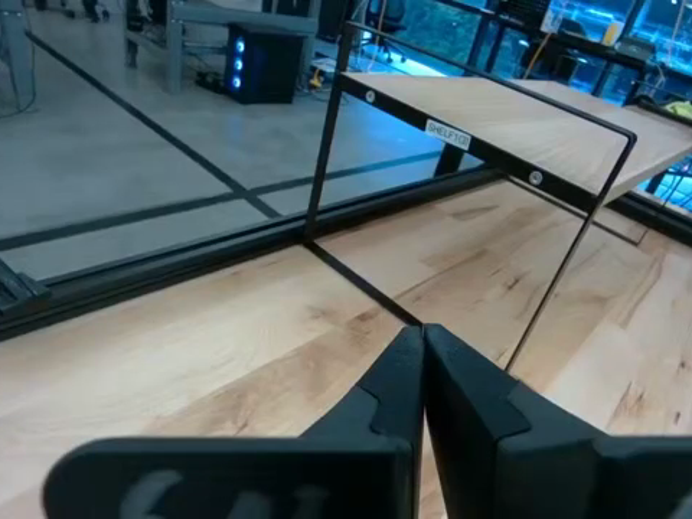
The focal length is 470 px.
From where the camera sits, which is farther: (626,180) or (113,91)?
(113,91)

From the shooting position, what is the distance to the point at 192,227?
1.927 meters

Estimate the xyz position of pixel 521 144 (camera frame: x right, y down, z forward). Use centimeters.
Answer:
(10.5, -6.9, 27.4)

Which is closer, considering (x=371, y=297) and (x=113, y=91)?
(x=371, y=297)

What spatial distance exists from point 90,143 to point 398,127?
2176 millimetres

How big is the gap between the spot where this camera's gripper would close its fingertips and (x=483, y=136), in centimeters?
19.7

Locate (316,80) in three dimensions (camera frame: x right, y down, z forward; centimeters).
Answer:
(-24.4, -151.9, 398.8)

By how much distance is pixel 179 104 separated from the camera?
3.073 metres

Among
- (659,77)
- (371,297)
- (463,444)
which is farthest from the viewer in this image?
(659,77)

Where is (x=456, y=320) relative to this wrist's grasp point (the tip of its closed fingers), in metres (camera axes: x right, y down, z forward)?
(0.070, 0.028, 0.254)

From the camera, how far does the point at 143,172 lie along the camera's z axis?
7.331ft

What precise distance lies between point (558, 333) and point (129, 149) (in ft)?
8.076

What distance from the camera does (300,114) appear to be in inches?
136.00

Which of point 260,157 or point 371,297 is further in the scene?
point 260,157

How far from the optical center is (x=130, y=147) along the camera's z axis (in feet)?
7.949

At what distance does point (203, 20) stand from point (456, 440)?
3566 mm

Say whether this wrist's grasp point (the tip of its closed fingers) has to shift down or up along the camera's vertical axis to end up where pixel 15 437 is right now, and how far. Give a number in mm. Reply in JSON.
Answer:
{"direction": "down", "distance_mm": 60}

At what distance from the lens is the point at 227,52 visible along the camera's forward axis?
3.317 meters

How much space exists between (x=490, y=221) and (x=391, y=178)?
231.5 cm

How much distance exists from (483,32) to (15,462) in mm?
5050

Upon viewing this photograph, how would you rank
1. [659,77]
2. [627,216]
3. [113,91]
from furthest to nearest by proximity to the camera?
[659,77]
[113,91]
[627,216]

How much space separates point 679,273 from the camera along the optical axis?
21.05 inches

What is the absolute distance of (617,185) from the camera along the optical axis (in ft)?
0.838

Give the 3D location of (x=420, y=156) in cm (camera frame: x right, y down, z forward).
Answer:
(52.2, -71.8, 324.2)

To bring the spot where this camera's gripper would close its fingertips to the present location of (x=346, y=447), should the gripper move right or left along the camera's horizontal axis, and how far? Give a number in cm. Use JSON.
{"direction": "left", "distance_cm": 1.7}

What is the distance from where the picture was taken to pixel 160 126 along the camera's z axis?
273.7 cm

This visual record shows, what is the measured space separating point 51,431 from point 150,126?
2.789m
